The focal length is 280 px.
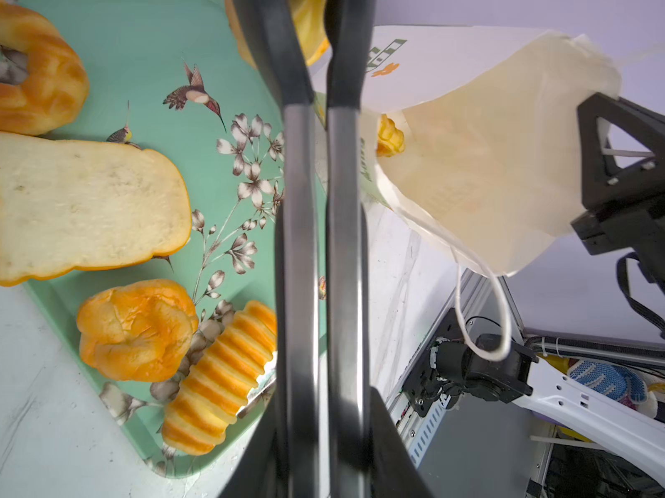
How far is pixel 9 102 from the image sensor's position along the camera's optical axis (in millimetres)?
212

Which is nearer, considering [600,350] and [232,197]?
[232,197]

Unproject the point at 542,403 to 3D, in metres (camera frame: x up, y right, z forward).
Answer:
(-0.199, 0.290, 0.396)

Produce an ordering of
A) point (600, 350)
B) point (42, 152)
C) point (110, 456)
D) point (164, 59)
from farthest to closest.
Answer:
point (600, 350) > point (164, 59) > point (110, 456) > point (42, 152)

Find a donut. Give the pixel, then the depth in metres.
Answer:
[48,86], 0.226 metres

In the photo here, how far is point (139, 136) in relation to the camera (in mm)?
283

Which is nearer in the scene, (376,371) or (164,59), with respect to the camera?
(164,59)

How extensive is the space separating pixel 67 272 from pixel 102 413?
12.5 cm

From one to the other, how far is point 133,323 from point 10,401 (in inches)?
4.11

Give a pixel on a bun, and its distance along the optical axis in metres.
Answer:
(136, 330), 0.237 metres

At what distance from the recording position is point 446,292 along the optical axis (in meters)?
0.58

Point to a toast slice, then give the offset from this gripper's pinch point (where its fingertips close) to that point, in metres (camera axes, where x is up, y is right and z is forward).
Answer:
(82, 202), offset (0.087, -0.213, 0.143)

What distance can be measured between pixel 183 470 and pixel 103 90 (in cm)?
35.6

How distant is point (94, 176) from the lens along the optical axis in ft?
0.81

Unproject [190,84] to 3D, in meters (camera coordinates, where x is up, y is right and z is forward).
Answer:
(0.176, -0.163, 0.315)

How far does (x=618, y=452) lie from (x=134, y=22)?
75.0cm

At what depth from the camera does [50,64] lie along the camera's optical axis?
0.23 metres

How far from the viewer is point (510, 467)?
0.66m

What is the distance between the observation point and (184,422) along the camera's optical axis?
0.26 meters

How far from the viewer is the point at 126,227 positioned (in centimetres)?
25.5
